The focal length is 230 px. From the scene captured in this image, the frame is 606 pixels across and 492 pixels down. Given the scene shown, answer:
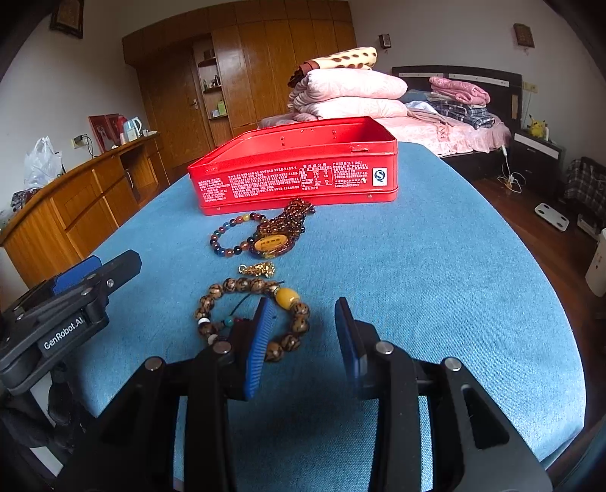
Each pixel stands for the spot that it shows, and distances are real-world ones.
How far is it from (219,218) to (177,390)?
23.5 cm

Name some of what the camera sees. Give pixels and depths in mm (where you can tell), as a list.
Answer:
- wooden-bead bracelet (252, 314)
- red tin (299, 170): 234 mm

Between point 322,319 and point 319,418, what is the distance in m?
0.06

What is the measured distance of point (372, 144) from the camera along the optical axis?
0.21 metres

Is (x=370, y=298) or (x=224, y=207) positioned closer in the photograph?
(x=370, y=298)

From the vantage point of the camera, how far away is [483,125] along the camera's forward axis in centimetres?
115.4

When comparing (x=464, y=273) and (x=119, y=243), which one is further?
(x=119, y=243)

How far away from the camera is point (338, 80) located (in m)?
0.98

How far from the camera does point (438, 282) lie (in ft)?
0.47

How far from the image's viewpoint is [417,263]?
16.0 centimetres

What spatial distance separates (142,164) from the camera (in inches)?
60.48

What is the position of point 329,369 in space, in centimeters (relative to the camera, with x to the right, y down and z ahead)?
(1.4, 6.4, 11.1)

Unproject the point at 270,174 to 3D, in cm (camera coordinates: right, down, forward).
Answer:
(-3.6, -8.0, 24.1)

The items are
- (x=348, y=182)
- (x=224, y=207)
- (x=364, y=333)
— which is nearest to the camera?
(x=364, y=333)

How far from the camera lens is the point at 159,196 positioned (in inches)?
16.38

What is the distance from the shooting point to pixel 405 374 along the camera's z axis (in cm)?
6.1

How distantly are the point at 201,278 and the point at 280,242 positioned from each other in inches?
2.95

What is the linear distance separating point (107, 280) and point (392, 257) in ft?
0.65
